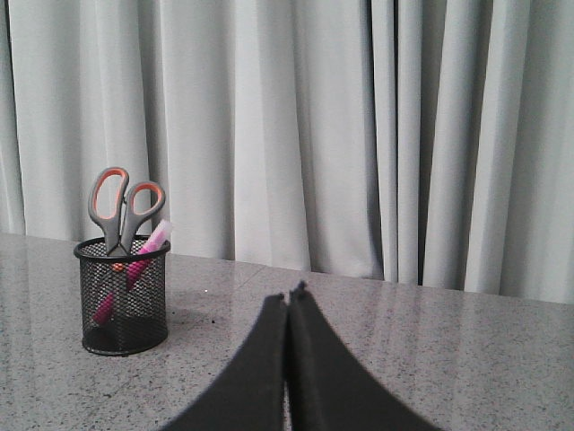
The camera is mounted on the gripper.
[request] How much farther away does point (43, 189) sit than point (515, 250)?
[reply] Around 17.4 cm, I think.
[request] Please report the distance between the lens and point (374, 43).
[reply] About 63.2 cm from the camera.
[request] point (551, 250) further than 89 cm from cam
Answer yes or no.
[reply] no
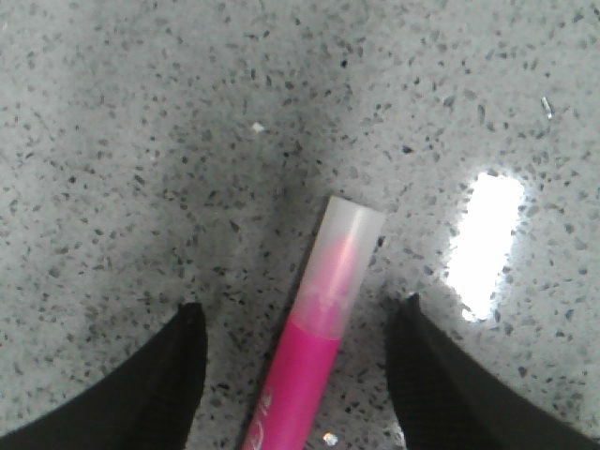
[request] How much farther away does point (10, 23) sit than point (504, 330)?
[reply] Around 2.2 cm, I think.
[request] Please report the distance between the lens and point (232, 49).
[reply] About 13.4 cm from the camera.
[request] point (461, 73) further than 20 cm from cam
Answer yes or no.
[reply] no
